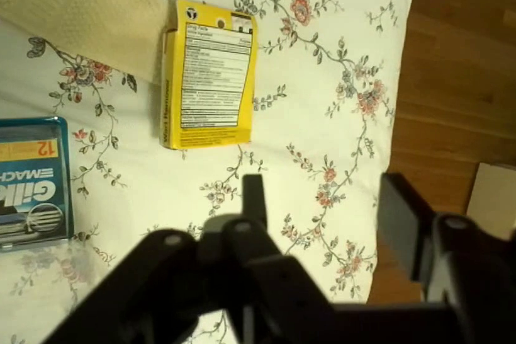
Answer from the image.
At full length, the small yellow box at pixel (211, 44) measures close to 11.8 centimeters.
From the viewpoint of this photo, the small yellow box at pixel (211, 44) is 38.0 centimeters away.
